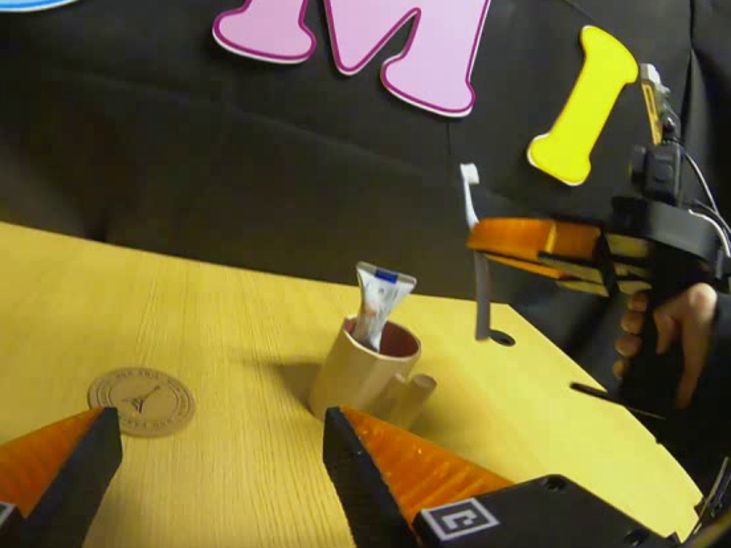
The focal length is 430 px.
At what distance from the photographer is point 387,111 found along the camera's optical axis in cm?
50.2

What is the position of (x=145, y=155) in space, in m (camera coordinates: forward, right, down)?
(0.441, -0.260, -0.163)

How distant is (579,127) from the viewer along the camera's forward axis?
0.612 m

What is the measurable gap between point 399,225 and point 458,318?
20.2cm

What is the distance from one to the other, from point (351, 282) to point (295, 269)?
0.095 meters

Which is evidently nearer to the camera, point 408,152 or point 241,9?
point 241,9

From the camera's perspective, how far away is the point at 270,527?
0.796ft

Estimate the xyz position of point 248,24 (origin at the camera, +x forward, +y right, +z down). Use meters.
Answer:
(0.375, -0.108, -0.308)

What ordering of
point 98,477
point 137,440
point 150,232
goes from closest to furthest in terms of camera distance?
1. point 98,477
2. point 137,440
3. point 150,232

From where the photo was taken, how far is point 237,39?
0.380m

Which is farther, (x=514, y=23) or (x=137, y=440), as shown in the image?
(x=514, y=23)

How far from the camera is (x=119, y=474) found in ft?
0.748

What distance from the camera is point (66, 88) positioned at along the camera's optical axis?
34.5cm

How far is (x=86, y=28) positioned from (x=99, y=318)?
36.5 cm

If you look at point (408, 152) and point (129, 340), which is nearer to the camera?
point (129, 340)

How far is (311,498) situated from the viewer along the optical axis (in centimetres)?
28.1

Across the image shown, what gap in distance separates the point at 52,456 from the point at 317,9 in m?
0.509

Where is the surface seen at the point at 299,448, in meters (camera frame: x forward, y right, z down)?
(0.327, -0.044, 0.166)

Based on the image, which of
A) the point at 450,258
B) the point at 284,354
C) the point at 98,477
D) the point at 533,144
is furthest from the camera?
the point at 450,258

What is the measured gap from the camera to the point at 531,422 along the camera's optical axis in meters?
0.470

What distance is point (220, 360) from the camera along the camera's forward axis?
392 millimetres

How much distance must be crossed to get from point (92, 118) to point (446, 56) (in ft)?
1.494

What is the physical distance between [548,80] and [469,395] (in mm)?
510
